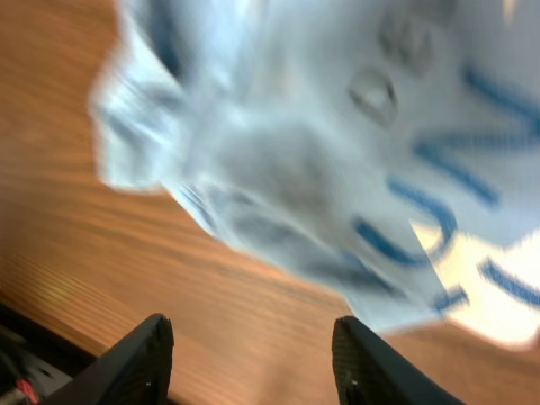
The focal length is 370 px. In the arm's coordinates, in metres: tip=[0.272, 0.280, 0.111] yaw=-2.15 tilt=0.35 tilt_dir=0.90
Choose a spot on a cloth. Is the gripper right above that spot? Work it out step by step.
Cloth: pixel (372, 135)
Spot straight below the gripper: (326, 187)
Error right in the image ≈ 0.019 m
Error up in the image ≈ 0.031 m
Image right, in the arm's axes = (cos(yaw), sin(yaw)) = (cos(-2.15), sin(-2.15)) = (-0.547, -0.837)
Image up, in the arm's axes = (-sin(yaw), cos(yaw)) = (0.837, -0.547)
Move = error right × image right + error up × image up = 0.019 × (-0.547, -0.837) + 0.031 × (0.837, -0.547) = (0.016, -0.033) m
Goal = tip + move = (0.272, 0.280) + (0.016, -0.033) = (0.288, 0.247) m
Distance to move = √(0.016² + (-0.033)²) = 0.037 m
Lined up (within 0.02 m)? 0.037 ≥ 0.02, so no
